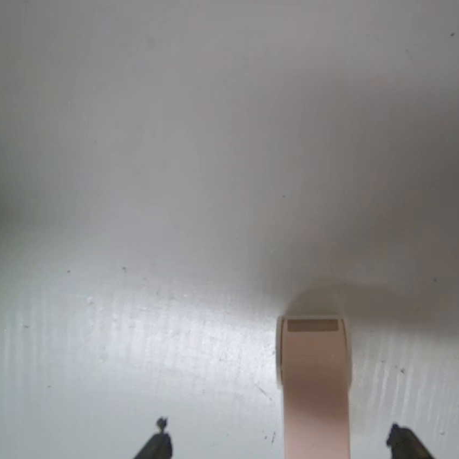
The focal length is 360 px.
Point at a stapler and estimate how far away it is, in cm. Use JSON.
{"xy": [316, 436], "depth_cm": 12.0}
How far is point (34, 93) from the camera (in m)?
0.146
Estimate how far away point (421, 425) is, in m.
0.159
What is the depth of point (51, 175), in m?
0.150
